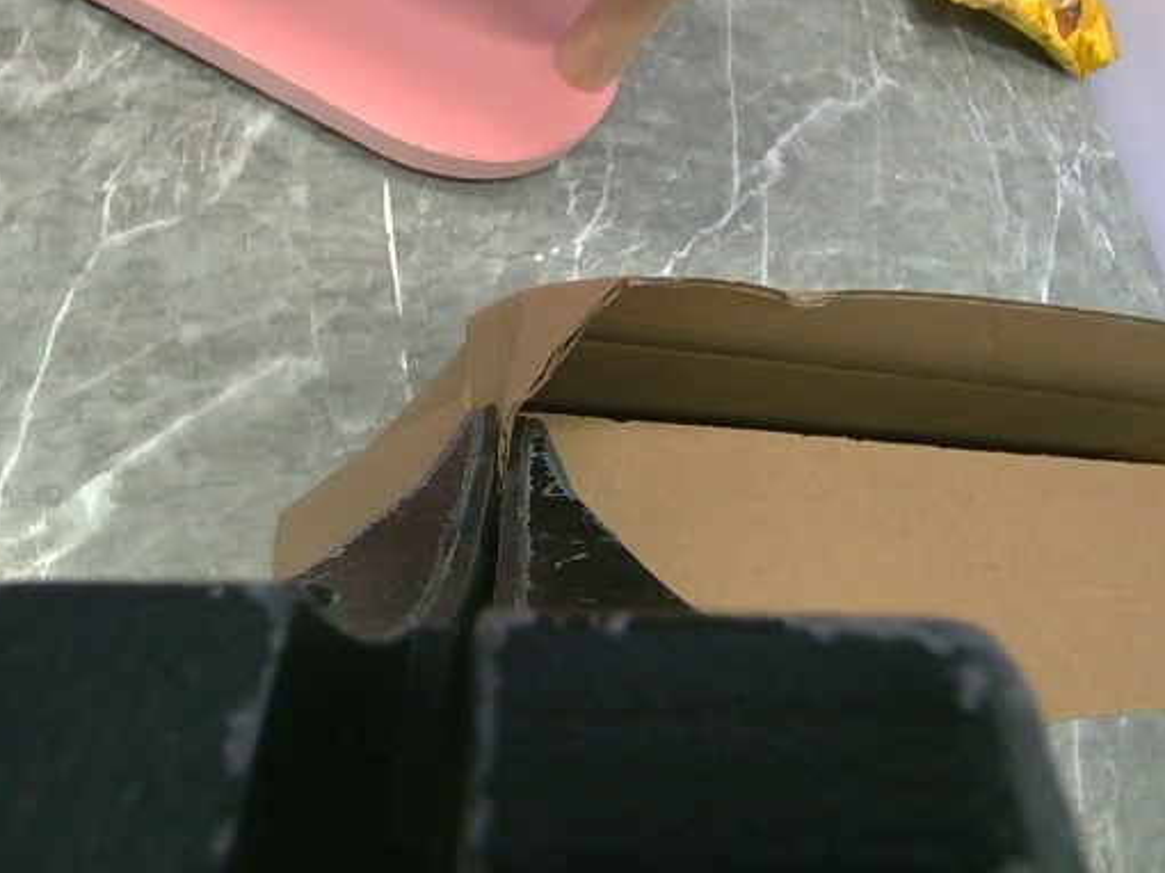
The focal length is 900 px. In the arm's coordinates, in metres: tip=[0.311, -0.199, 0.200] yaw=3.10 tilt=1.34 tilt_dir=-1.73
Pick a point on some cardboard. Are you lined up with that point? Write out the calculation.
Cardboard: at (1083, 529)
Where the gripper would land, going straight down: (274, 588)
Gap right in the image ≈ 0.157 m
Gap up in the image ≈ 0.003 m
Image right, in the arm's axes = (cos(yaw), sin(yaw)) = (cos(3.10), sin(3.10)) = (-0.999, 0.042)
Image up, in the arm's axes = (-sin(yaw), cos(yaw)) = (-0.042, -0.999)
Move = gap right × image right + gap up × image up = 0.157 × (-0.999, 0.042) + 0.003 × (-0.042, -0.999) = (-0.157, 0.004) m
Goal = tip + move = (0.311, -0.199) + (-0.157, 0.004) = (0.154, -0.195) m
Distance to move = √((-0.157)² + 0.004²) = 0.157 m
Lined up (within 0.02 m)? 0.157 ≥ 0.02, so no
